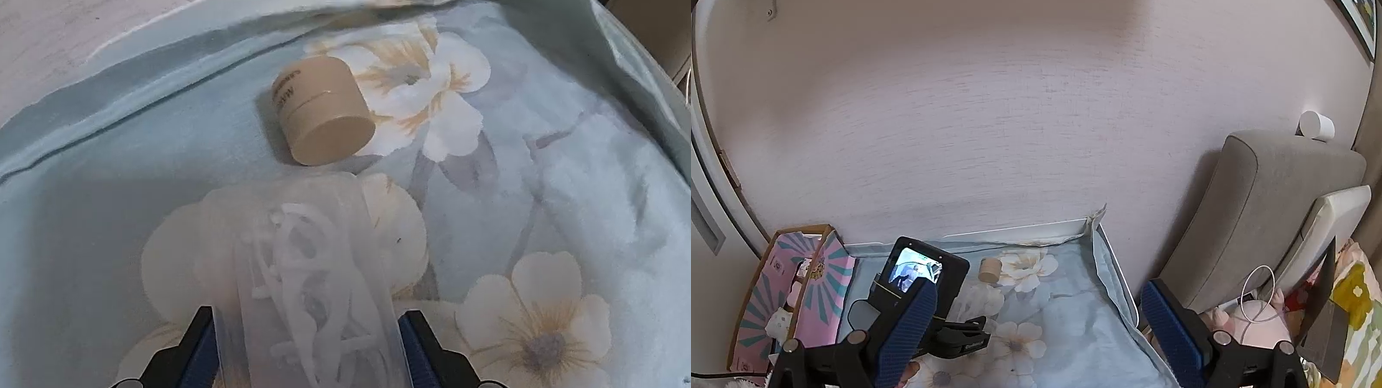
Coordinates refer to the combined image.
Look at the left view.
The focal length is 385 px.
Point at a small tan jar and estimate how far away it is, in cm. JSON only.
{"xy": [323, 115], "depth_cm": 14.0}
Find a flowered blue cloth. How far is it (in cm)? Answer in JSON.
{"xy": [622, 239], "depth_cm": 14.4}
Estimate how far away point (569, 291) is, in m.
0.137
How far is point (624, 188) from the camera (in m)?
0.155
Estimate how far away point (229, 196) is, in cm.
13.7
